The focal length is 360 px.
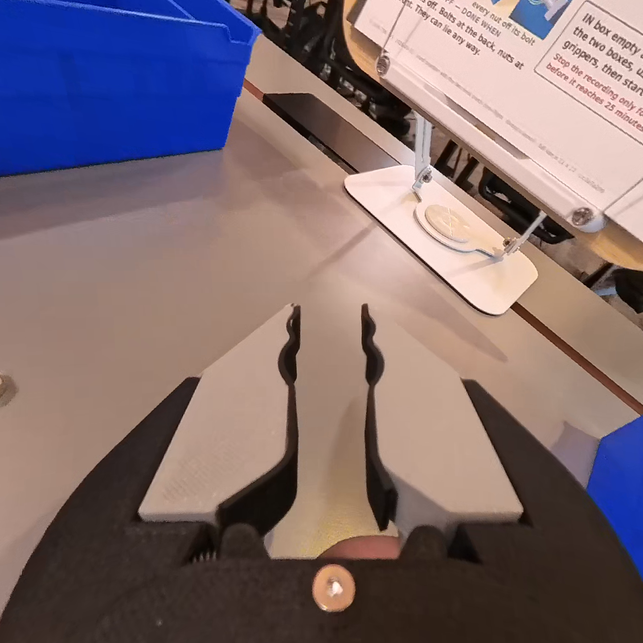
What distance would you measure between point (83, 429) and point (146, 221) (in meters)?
0.160

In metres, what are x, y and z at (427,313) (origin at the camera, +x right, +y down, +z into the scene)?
(0.095, -0.006, 0.317)

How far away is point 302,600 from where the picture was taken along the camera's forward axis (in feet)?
0.153

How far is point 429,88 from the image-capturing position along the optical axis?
0.936 ft

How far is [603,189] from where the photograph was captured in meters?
0.241

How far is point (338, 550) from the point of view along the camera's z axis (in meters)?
0.170

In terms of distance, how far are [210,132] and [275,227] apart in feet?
0.361

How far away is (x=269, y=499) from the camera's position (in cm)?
6.8

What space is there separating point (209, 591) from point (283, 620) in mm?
11

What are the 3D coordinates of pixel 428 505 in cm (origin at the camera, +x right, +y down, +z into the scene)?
(1.9, 3.3, 6.2)

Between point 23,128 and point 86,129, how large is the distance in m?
0.037

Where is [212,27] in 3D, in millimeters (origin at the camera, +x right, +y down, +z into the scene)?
(-76, -206, 269)

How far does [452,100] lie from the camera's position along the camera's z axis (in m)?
0.281

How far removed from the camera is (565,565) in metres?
0.053

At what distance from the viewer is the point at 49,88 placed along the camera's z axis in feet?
0.755

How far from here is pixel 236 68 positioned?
0.310 metres
